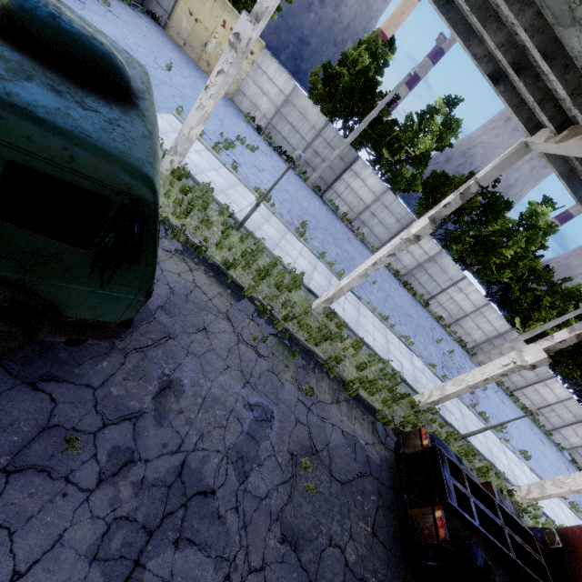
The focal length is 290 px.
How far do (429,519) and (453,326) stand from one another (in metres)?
20.8

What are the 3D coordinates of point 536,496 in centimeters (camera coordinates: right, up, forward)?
(1066, -896, 1266)

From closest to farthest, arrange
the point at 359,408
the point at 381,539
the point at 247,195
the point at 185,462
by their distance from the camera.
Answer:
the point at 185,462, the point at 381,539, the point at 359,408, the point at 247,195

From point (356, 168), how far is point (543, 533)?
20.1 metres

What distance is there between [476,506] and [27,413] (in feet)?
32.0

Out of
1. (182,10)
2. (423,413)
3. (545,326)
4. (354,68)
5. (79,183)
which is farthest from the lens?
(354,68)

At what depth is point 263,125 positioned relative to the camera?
20469mm

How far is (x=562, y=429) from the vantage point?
2680 cm

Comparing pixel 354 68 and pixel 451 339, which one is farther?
pixel 354 68

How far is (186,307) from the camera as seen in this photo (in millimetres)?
6785

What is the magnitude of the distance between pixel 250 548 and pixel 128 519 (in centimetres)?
209

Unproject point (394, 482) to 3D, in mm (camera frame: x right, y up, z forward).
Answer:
(2940, -5453, 8289)

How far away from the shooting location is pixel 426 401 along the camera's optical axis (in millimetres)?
11641

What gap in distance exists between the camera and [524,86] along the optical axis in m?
5.95

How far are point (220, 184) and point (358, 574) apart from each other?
1237 cm

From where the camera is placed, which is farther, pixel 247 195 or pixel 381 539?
pixel 247 195

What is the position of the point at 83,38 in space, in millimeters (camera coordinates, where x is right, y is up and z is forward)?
(-1879, 2281, 2631)

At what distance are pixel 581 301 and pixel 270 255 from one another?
30.1 metres

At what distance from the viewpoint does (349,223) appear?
2205cm

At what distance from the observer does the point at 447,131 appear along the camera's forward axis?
66.8 ft

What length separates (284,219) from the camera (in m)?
14.1

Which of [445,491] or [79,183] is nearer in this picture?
[79,183]

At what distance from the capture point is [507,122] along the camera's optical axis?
72.4 meters
